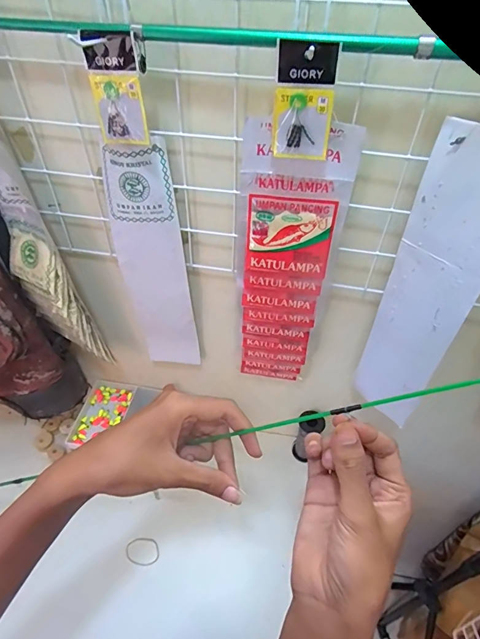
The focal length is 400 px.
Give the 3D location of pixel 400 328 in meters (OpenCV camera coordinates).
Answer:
(0.209, 0.012, 0.518)

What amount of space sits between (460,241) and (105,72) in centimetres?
38.4

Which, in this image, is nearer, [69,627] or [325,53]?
[325,53]

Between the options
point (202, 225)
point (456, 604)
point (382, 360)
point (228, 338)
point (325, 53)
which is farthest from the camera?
point (456, 604)

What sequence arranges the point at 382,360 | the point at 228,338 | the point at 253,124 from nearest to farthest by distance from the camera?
the point at 253,124 < the point at 382,360 < the point at 228,338

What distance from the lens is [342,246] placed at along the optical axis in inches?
19.20

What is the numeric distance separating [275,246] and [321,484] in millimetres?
273

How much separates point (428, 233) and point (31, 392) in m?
0.66

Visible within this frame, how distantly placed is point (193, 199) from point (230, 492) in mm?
339

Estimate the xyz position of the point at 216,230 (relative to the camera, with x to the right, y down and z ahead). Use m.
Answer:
(-0.031, -0.115, 0.514)

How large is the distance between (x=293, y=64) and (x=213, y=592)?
0.73 meters

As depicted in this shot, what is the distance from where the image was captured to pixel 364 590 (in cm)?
24.6

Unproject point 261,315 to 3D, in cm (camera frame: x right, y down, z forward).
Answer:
(3.1, -0.6, 56.0)

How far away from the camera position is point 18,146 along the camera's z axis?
487mm

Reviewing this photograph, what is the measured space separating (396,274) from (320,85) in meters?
0.24

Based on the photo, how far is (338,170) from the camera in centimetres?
41.3

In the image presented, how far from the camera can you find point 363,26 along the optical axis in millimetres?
334

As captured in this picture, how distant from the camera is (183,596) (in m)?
0.64

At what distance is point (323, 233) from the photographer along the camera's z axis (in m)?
0.46

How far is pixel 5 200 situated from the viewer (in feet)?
1.71

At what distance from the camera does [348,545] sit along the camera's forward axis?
254 mm

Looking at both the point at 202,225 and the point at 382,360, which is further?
the point at 382,360

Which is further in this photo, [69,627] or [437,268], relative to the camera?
[69,627]
